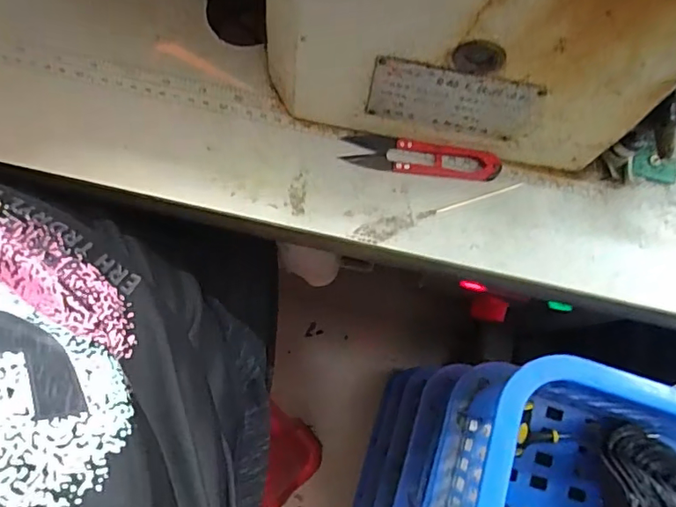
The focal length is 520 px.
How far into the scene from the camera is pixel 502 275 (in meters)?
0.33

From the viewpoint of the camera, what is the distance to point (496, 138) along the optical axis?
0.32 metres

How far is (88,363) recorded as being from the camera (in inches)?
7.27

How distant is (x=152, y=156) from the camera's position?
1.114 feet

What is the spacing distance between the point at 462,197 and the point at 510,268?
55 mm

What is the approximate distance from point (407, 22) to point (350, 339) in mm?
831

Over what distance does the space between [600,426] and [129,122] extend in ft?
1.53

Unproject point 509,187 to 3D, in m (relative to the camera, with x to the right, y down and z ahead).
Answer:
(0.113, -0.043, 0.344)

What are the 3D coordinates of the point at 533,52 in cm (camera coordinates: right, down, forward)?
(9.0, -9.2, 23.9)

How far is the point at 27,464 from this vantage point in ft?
0.51

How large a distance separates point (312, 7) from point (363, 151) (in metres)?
0.12

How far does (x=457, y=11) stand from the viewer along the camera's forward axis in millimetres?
224

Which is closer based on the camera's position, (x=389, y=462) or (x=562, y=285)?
(x=562, y=285)

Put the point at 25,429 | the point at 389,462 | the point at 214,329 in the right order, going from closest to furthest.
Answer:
the point at 25,429, the point at 214,329, the point at 389,462

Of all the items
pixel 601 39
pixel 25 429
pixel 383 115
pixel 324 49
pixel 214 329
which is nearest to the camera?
pixel 25 429

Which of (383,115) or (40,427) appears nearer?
(40,427)

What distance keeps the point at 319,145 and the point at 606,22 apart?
18.1 cm

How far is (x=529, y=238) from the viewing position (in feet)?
1.09

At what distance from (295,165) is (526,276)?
0.17 meters

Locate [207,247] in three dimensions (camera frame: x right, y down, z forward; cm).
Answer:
(-9.7, -0.4, 38.8)

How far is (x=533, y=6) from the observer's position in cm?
21.4

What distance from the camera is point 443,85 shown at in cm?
27.8

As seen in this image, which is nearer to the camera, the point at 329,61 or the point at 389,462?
the point at 329,61
